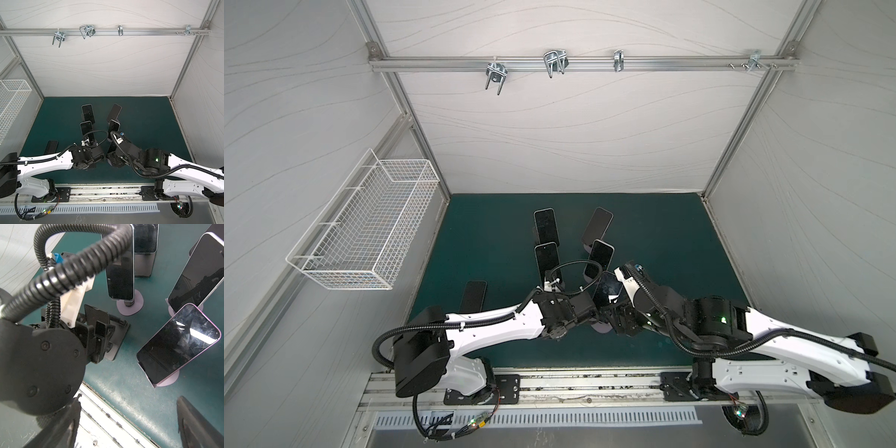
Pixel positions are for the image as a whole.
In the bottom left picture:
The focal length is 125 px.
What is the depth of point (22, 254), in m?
0.52
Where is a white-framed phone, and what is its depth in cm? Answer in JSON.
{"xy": [203, 272], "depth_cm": 21.3}
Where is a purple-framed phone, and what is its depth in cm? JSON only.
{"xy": [177, 344], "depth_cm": 21.3}
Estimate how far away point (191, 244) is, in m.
0.39
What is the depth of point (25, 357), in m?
0.07
